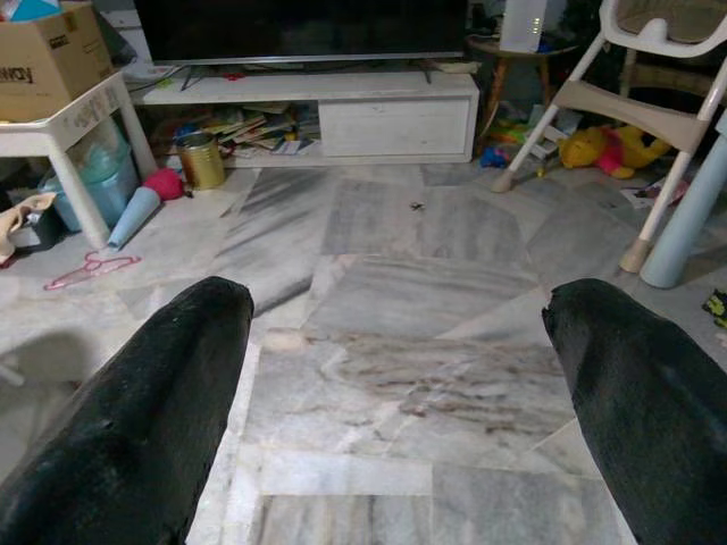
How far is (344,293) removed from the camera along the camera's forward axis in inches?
46.24

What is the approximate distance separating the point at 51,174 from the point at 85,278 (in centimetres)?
34.3

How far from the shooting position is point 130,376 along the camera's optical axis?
0.202 feet

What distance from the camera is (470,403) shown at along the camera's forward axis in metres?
0.92

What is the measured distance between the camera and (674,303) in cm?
109.8

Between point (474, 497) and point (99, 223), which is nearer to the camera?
point (474, 497)

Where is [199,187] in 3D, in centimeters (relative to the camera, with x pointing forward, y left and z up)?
(160.8, 56.8, 28.0)

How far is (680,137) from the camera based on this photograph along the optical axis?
113.6cm

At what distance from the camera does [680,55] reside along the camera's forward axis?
113.6cm

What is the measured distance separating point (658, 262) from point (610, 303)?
1228 mm

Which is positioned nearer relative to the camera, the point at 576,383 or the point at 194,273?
the point at 576,383

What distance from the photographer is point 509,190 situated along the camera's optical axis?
1507mm

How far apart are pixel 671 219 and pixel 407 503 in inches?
34.15

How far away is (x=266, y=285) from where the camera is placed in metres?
1.21

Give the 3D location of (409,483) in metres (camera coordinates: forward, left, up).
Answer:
(0.810, -0.084, -0.379)

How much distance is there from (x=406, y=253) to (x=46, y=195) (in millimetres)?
1045

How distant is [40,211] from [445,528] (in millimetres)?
1335

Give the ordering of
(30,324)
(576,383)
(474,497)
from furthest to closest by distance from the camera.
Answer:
(30,324) → (474,497) → (576,383)

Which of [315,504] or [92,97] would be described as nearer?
[315,504]

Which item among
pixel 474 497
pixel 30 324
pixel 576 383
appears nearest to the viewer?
pixel 576 383

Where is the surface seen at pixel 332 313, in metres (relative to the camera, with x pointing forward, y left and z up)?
(1.121, 0.073, -0.111)

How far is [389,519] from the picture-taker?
76.8 centimetres

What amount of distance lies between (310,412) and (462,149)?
1.12 m
